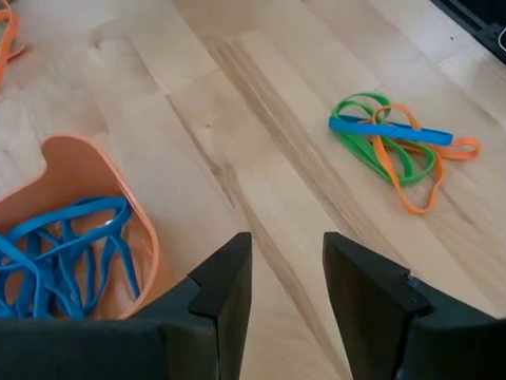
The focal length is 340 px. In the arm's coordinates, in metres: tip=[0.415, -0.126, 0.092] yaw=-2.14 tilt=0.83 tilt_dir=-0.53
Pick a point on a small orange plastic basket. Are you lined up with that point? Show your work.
Small orange plastic basket: at (81, 175)
Where the gripper would land if lowered straight down: (283, 303)
Gap right in the image ≈ -0.113 m
Gap up in the image ≈ 0.064 m
Image right, in the arm's axes = (cos(yaw), sin(yaw)) = (cos(-2.14), sin(-2.14)) = (-0.539, -0.842)
Image up, in the arm's axes = (-sin(yaw), cos(yaw)) = (0.842, -0.539)
Move = gap right × image right + gap up × image up = -0.113 × (-0.539, -0.842) + 0.064 × (0.842, -0.539) = (0.115, 0.061) m
New position = tip + move = (0.415, -0.126) + (0.115, 0.061) = (0.530, -0.065) m
Length of the move = √(0.115² + 0.061²) = 0.130 m
Lined up (within 0.02 m)? 0.130 ≥ 0.02, so no
